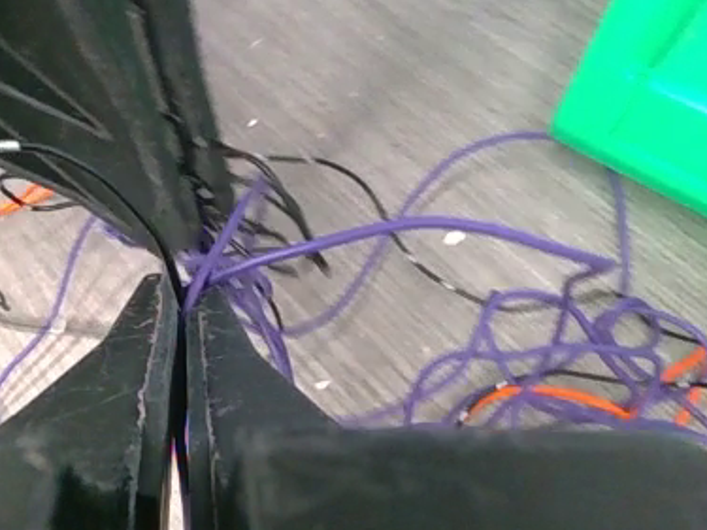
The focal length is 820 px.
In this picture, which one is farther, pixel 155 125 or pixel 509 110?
pixel 509 110

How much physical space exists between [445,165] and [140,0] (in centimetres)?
14.3

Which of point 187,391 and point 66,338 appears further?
point 66,338

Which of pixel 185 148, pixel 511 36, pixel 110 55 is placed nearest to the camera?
pixel 110 55

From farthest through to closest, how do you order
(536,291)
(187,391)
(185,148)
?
(536,291), (185,148), (187,391)

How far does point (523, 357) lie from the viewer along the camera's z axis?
0.838ft

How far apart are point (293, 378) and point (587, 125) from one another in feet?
0.372

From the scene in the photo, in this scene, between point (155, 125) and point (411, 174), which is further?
point (411, 174)

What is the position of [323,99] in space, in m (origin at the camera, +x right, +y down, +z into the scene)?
(-0.011, -0.058, 0.286)

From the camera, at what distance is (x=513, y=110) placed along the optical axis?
0.277 meters

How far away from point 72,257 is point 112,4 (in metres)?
0.158

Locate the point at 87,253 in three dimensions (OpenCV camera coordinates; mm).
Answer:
(-95, -4, 280)

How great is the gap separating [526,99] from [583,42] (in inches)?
1.05

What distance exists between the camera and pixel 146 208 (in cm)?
17.8

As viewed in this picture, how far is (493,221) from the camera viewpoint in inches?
10.54

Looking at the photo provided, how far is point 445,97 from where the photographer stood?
281 millimetres

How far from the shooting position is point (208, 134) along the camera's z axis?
0.181 m

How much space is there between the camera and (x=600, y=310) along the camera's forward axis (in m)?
0.257

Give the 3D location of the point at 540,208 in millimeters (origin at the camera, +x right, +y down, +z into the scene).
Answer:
(56, -18, 268)

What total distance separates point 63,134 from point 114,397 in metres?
0.098

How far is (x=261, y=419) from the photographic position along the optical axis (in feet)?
0.279

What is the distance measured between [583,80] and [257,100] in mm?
112

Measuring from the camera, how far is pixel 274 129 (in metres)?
0.285
